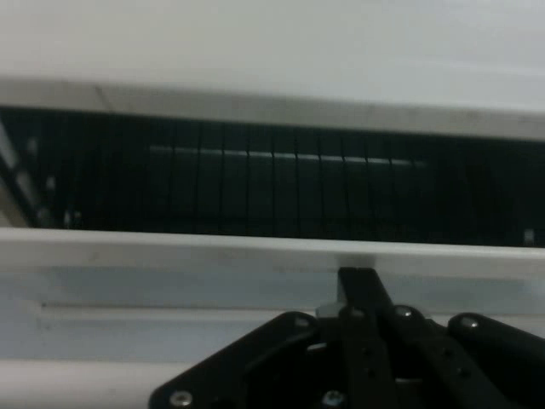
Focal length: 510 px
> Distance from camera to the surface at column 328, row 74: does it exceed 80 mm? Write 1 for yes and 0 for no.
1
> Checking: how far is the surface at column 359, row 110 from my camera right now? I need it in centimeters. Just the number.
19.3
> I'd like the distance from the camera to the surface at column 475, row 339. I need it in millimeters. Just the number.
134
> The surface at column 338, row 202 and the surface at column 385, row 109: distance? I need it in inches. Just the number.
11.6
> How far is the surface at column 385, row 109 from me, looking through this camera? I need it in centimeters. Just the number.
19.4
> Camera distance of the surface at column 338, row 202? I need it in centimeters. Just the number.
48.5
